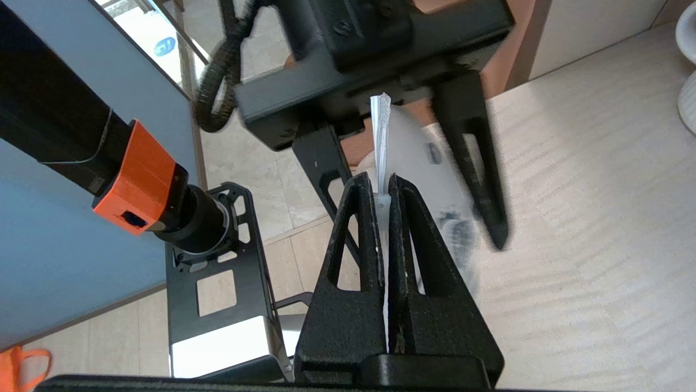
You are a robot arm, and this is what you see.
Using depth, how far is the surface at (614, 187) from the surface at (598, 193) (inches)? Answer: 0.5 inches.
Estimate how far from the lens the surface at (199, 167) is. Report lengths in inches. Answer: 60.7 inches.
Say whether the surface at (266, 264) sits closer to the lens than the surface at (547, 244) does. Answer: Nope.
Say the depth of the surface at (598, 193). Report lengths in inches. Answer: 11.5 inches.
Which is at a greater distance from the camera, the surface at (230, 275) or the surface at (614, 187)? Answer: The surface at (230, 275).
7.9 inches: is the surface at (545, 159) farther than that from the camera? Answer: Yep.
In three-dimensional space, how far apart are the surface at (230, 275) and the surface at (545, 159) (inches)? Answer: 17.6 inches.
